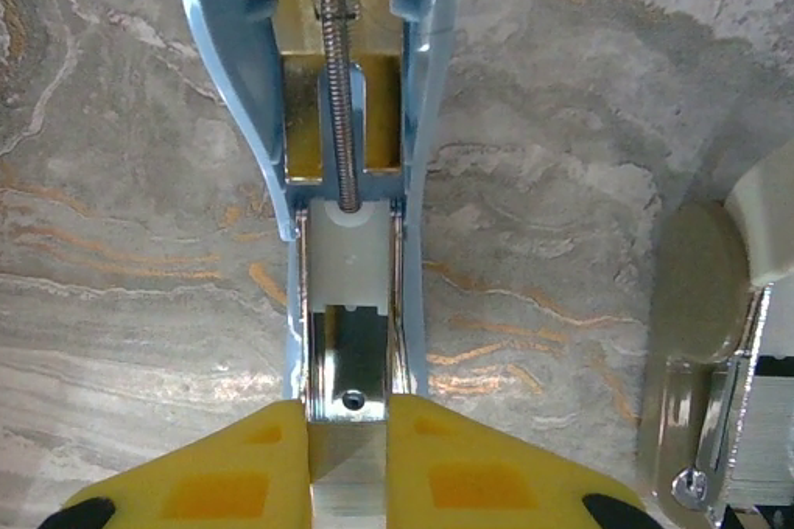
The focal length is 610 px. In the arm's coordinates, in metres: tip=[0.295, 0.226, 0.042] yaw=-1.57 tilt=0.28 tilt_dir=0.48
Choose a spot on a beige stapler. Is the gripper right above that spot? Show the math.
Beige stapler: at (758, 372)
Spot straight below the gripper: (351, 419)
Gap right in the image ≈ 0.063 m
Gap up in the image ≈ 0.007 m
Image right, in the arm's axes = (cos(yaw), sin(yaw)) = (cos(-1.57), sin(-1.57)) = (0.001, -1.000)
Image up, in the arm's axes = (-sin(yaw), cos(yaw)) = (1.000, 0.001)
Move = gap right * image right + gap up * image up = 0.063 * (0.001, -1.000) + 0.007 * (1.000, 0.001) = (0.007, -0.063) m
Goal = tip + move = (0.295, 0.226) + (0.007, -0.063) = (0.302, 0.163) m
Length of the move = sqrt(0.007^2 + (-0.063)^2) = 0.063 m
Lined up (within 0.02 m)? 0.063 >= 0.02, so no
